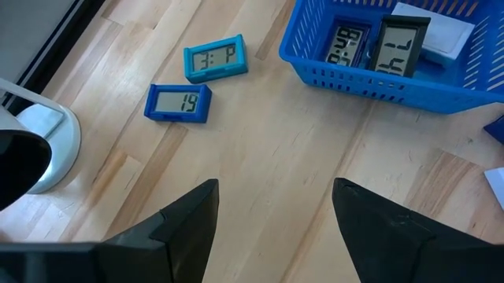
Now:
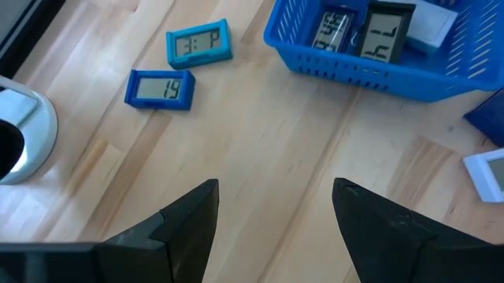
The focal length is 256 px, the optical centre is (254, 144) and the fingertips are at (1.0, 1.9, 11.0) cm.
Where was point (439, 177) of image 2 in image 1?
[458, 190]
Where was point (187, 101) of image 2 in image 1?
[203, 114]
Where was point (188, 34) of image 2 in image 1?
[205, 50]
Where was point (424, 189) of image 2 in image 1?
[444, 202]
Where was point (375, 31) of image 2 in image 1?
[389, 44]
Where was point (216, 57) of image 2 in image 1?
[232, 71]
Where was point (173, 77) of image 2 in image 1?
[190, 90]
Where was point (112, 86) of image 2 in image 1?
[132, 99]
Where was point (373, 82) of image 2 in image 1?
[388, 95]
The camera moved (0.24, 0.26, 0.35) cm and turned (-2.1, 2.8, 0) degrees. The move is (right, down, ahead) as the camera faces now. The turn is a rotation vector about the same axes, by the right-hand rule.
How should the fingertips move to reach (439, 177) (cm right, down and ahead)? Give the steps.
In image 1: (458, 190)
Lens distortion: small
With the camera's turn undone = (458, 190) rotated by (2.1, -2.8, 0) degrees = (437, 179)
Disparity in x = 437 − 439 = -2 px, too small to triangulate
Depth by eye ≈ 19.6 cm
Right of the camera ≈ 14.4 cm
Down from the camera ≈ 2.6 cm
From the fingertips = (right, down, depth) − fingertips = (14.4, 2.6, 19.6) − (1.0, 1.9, 11.0) = (13.4, 0.7, 8.6) cm
Would closing now pinch that exact spot? no
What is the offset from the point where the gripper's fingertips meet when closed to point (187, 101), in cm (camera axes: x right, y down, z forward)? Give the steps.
In image 1: (203, 114)
Lens distortion: small
With the camera's turn undone = (203, 114) rotated by (2.1, -2.8, 0) degrees = (190, 104)
Disparity in x = 190 − 187 = 3 px, too small to triangulate
Depth by eye ≈ 23.8 cm
Right of the camera = (x − centre x) × depth ÷ focal length = (187 − 254) × 23.8 ÷ 256 = -6.2 cm
Down from the camera = (y − centre y) × depth ÷ focal length = (101 − 144) × 23.8 ÷ 256 = -4.0 cm
From the fingertips = (right, down, depth) − fingertips = (-6.2, -4.0, 23.8) − (1.0, 1.9, 11.0) = (-7.2, -5.9, 12.8) cm
Would closing now pinch that exact spot? no
